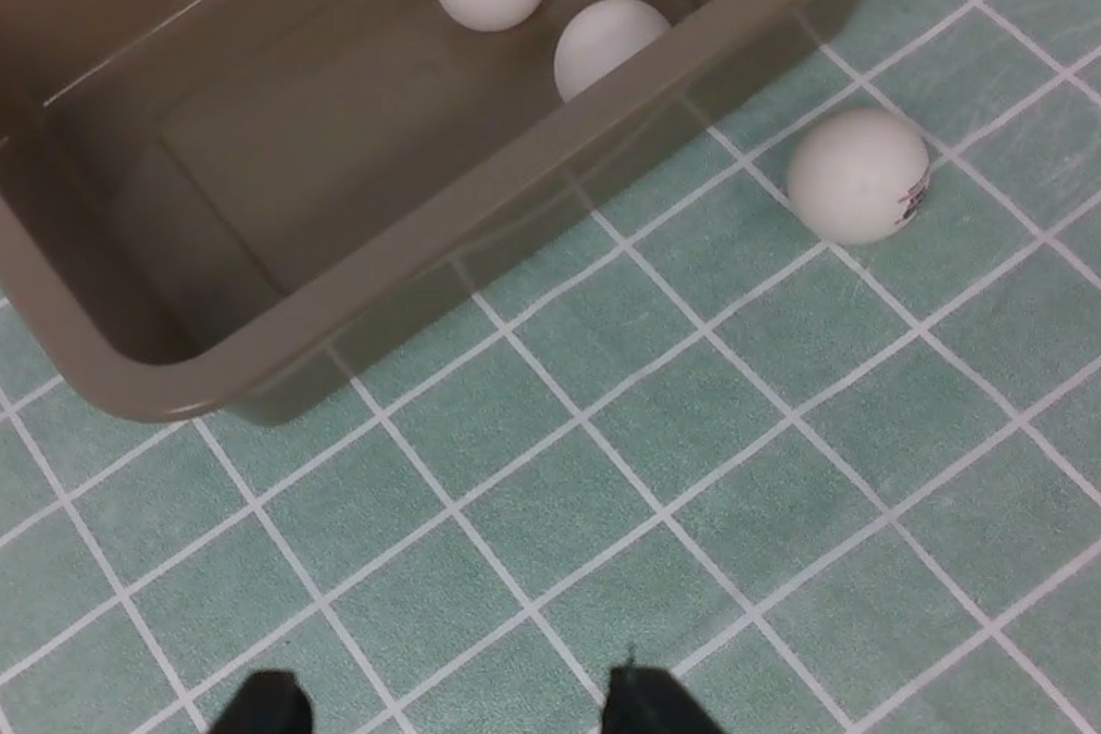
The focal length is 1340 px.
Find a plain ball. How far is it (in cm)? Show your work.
Pixel: (858, 166)
Endpoints: (786, 176), (928, 176)
Size in the image = 928 − 786 = 142 px
True size ≈ 4.0 cm
Depth = focal length × true size / size in the image = 1340 × 4.0 / 142 = 37.7 cm
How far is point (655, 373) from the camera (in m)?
0.41
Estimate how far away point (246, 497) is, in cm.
41.7
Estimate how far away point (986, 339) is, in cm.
40.0
